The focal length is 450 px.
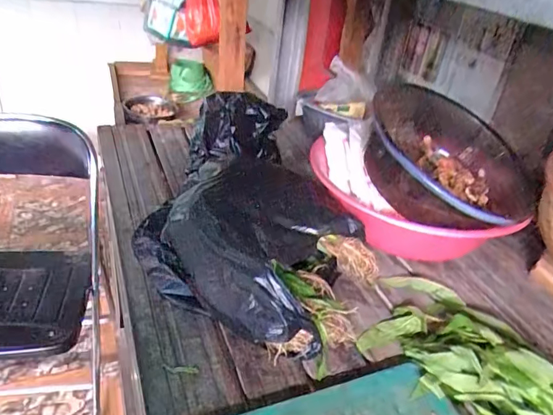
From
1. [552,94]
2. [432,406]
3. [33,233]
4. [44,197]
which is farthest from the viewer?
[44,197]

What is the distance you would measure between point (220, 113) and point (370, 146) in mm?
319

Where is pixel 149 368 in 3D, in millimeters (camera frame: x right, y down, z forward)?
(-148, 187, 528)

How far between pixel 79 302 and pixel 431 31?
4.352ft

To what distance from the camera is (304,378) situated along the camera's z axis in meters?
0.525

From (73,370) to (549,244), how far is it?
147.1 cm

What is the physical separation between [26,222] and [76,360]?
3.198 feet

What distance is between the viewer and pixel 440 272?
0.731 metres

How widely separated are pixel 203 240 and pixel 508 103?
3.082 feet

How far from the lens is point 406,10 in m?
1.343

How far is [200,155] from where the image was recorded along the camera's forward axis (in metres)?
0.885

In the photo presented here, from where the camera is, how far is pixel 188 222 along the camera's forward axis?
58.5 centimetres

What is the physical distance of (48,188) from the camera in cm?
256.6

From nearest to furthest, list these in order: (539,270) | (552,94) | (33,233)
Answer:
(539,270) → (552,94) → (33,233)

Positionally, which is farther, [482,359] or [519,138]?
[519,138]

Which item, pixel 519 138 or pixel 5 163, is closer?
pixel 519 138

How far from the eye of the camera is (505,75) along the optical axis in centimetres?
115.4

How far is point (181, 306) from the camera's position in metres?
0.588

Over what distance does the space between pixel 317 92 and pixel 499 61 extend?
47.6 centimetres

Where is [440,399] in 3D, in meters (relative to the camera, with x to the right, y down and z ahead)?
(0.183, 0.215, 0.507)

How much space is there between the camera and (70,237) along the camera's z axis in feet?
7.293

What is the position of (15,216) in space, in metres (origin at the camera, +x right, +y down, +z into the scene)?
(-1.317, 0.045, 2.285)

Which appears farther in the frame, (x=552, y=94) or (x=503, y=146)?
(x=552, y=94)
